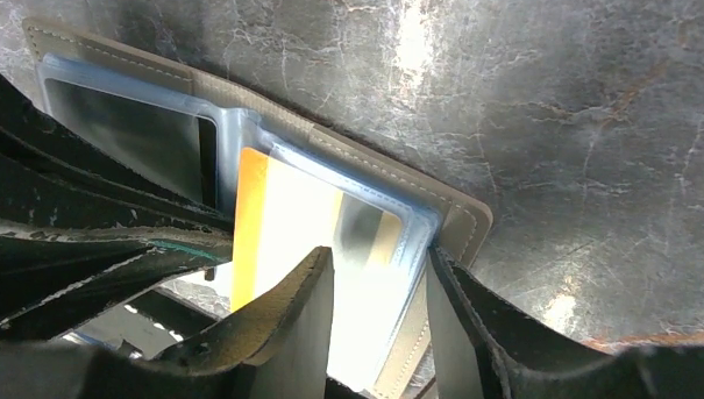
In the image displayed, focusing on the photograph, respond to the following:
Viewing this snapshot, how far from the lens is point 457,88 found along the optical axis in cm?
12.3

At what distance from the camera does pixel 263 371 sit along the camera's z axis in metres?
0.063

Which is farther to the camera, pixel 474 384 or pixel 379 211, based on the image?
pixel 379 211

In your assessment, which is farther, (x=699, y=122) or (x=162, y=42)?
(x=162, y=42)

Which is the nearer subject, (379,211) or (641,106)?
(641,106)

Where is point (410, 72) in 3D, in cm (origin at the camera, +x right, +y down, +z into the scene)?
(1.5, -3.2, 12.7)

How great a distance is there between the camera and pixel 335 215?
159 mm

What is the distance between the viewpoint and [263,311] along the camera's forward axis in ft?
0.311

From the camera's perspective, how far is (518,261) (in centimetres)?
14.0

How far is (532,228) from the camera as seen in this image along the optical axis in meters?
0.132

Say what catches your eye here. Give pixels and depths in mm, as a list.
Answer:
- card holder [464, 225]: 143 mm

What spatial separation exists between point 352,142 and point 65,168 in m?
0.075

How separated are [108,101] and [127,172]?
0.037 metres

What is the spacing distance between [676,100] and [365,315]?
0.120 m

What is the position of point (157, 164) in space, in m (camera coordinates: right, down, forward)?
(-0.067, -0.012, 0.179)

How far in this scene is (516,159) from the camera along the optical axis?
124 mm

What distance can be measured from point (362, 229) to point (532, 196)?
0.178 ft

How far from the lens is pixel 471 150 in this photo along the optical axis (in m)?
0.130
